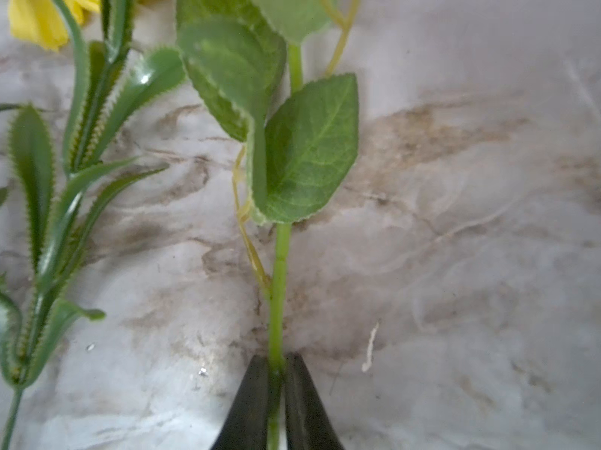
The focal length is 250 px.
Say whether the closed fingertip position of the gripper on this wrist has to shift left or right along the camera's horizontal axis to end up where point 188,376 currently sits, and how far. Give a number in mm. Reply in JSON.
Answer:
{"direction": "left", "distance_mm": 36}

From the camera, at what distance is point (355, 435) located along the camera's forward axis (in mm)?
99

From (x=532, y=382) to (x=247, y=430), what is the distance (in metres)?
0.104

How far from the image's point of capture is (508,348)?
3.91 inches

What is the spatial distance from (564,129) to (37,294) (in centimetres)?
19.0

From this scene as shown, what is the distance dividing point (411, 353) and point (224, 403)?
7.4 centimetres

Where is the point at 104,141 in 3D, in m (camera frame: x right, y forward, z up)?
(-0.063, 0.076, 0.025)

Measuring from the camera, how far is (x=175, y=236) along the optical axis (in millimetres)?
95

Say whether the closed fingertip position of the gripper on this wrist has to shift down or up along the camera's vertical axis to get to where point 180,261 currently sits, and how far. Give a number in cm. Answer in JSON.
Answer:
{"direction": "up", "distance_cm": 3.7}

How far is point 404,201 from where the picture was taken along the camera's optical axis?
9.7 cm

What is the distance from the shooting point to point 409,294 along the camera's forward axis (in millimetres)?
98

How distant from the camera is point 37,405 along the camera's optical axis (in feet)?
0.312

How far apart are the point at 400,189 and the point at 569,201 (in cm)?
5.8

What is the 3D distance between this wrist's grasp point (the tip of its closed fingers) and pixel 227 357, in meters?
0.021

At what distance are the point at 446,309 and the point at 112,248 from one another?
0.130 metres

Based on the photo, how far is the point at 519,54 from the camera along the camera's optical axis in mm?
97

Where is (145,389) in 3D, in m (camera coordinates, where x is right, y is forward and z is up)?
(-0.062, 0.096, -0.061)

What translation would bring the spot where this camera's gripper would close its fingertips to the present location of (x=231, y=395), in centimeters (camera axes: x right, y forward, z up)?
(-1.9, 0.2, -1.2)

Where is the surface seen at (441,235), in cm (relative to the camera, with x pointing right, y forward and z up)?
(5.1, 9.8, -0.3)

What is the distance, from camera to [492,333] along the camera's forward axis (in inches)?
3.90

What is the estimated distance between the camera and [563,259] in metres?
0.099

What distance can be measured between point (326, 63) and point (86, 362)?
14.5 cm
